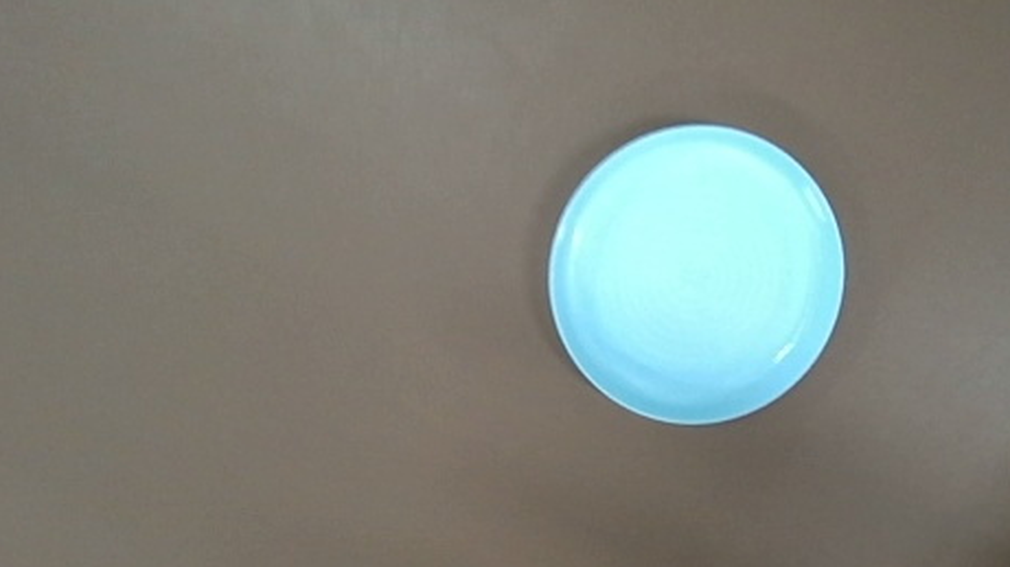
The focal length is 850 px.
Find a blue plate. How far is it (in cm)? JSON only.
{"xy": [697, 274], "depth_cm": 54.2}
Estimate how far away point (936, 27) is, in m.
0.522
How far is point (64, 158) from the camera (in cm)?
50.4
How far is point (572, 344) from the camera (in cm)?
54.0
